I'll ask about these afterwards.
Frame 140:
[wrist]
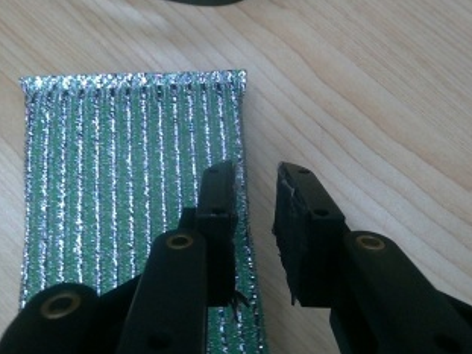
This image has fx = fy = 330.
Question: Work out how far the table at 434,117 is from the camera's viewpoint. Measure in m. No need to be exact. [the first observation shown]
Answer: The distance from the camera to the table at 434,117 is 0.17 m.

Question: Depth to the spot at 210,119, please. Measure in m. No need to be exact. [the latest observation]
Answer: The spot at 210,119 has a depth from the camera of 0.15 m.

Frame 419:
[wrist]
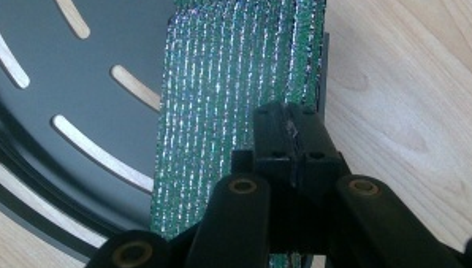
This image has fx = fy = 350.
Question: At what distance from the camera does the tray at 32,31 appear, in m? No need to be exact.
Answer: The range from the camera to the tray at 32,31 is 0.18 m.

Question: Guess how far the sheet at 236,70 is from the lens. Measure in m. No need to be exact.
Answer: In this image, the depth of the sheet at 236,70 is roughly 0.15 m.

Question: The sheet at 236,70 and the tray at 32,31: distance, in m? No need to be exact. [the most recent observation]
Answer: The sheet at 236,70 and the tray at 32,31 sit about 0.12 m from each other.

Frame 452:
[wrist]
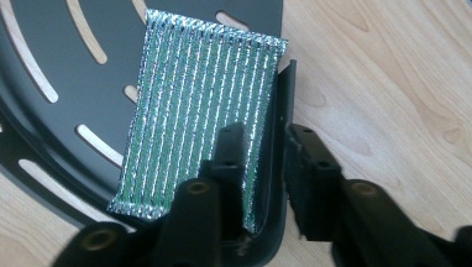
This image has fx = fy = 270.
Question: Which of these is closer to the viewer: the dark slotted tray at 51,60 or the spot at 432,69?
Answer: Looking at the dark slotted tray at 51,60 and the spot at 432,69, the camera sits closer to the dark slotted tray at 51,60.

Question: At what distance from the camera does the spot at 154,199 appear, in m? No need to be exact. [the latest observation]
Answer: Along the camera's viewing axis, the spot at 154,199 is 0.17 m out.

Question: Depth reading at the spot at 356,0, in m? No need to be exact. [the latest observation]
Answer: Along the camera's viewing axis, the spot at 356,0 is 0.20 m out.

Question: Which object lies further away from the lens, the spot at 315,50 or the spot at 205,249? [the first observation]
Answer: Given the spot at 315,50 and the spot at 205,249, the farther one from the lens is the spot at 315,50.

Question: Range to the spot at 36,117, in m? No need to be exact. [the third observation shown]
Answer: The distance between the lens and the spot at 36,117 is 0.17 m.

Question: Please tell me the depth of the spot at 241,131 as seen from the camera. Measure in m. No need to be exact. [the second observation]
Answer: From the lens, the spot at 241,131 is about 0.14 m away.

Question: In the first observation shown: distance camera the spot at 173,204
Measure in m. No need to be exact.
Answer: Seen from the camera, the spot at 173,204 lies at a depth of 0.13 m.

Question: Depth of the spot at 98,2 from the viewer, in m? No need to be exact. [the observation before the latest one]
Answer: The depth of the spot at 98,2 is 0.18 m.

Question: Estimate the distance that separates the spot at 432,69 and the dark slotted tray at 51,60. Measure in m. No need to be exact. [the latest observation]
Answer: The actual distance between the spot at 432,69 and the dark slotted tray at 51,60 is close to 0.27 m.

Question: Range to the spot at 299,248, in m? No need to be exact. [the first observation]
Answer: The distance between the camera and the spot at 299,248 comes out to 0.08 m.

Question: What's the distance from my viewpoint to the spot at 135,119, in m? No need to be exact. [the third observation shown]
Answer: From the lens, the spot at 135,119 is about 0.17 m away.

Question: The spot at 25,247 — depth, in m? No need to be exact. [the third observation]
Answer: The spot at 25,247 has a depth from the camera of 0.17 m.

